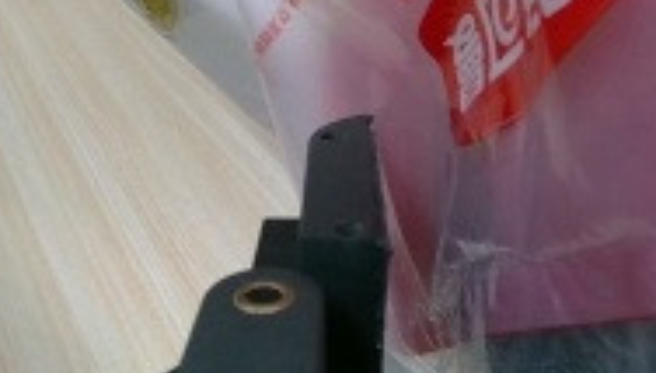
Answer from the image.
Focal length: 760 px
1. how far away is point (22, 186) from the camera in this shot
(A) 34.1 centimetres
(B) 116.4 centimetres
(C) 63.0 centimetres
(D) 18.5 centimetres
(A) 34.1 centimetres
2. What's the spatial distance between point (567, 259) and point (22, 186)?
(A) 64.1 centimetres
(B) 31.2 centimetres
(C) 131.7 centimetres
(B) 31.2 centimetres
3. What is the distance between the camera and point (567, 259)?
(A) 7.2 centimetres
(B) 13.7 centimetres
(A) 7.2 centimetres
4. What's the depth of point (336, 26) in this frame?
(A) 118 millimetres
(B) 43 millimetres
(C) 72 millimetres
(A) 118 millimetres
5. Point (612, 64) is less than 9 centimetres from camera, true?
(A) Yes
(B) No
(A) Yes
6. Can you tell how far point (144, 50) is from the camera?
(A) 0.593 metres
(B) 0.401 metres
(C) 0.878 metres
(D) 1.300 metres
(B) 0.401 metres
